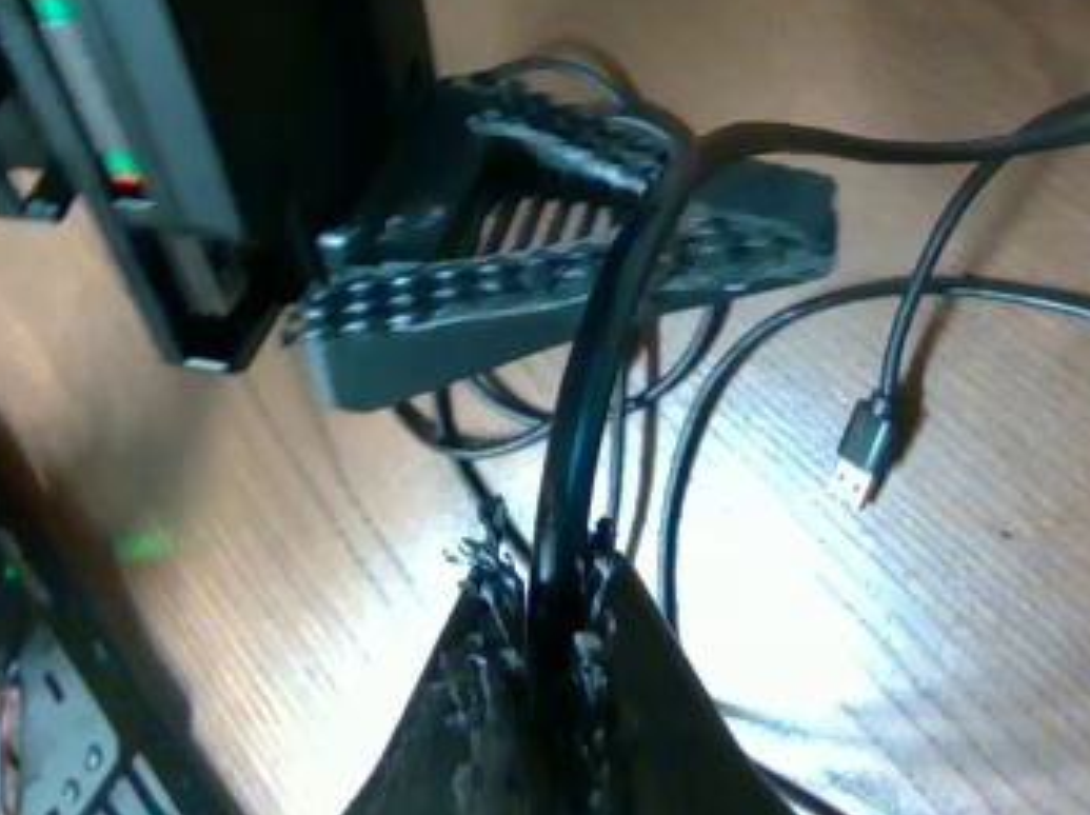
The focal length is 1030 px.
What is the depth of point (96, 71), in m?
0.114
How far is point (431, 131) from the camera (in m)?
0.177
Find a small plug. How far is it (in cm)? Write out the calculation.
Pixel: (876, 424)
Endpoints: (844, 499), (896, 395)
Size in the image = √((896 - 844)² + (499 - 395)²) = 116 px
Real size ≈ 3.5 cm
Depth = focal length × real size / size in the image = 1030 × 3.5 / 116 = 31.1 cm
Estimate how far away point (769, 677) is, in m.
0.307
